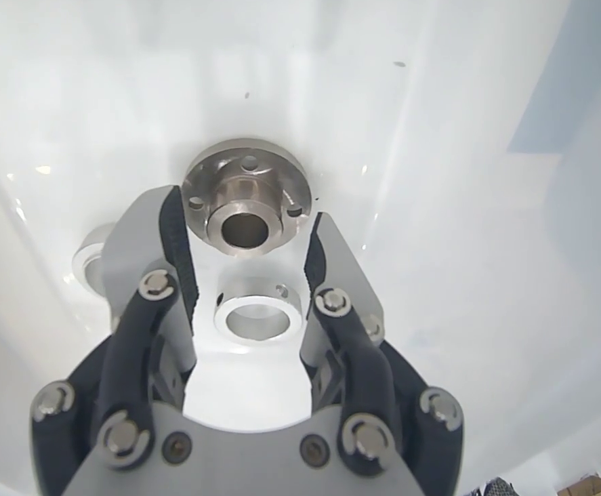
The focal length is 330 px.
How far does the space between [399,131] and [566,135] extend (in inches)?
2.71

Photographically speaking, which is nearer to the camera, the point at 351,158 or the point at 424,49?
the point at 424,49

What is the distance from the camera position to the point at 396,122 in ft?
0.416

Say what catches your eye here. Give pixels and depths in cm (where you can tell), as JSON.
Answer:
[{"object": "silver ring collar", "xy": [257, 319]}, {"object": "steel flanged hub", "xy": [243, 204], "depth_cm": 11.8}]

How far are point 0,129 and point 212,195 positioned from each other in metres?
0.093

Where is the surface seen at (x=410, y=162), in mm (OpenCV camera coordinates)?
(45, -35, 139)

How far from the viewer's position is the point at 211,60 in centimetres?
10.3

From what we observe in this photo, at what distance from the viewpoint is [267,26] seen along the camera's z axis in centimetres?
9.8

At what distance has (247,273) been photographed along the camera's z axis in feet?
0.576

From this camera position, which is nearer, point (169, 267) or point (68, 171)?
point (169, 267)

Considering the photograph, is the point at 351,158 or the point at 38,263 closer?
the point at 351,158

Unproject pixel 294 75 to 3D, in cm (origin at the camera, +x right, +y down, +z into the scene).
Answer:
(-0.2, -6.1, 11.0)

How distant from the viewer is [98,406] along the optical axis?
0.063 m

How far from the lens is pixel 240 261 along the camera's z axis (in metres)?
0.170

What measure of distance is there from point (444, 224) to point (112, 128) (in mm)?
154

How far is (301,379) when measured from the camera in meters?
0.265

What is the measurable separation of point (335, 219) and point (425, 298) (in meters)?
0.085

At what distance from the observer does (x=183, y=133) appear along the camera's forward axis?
0.392ft
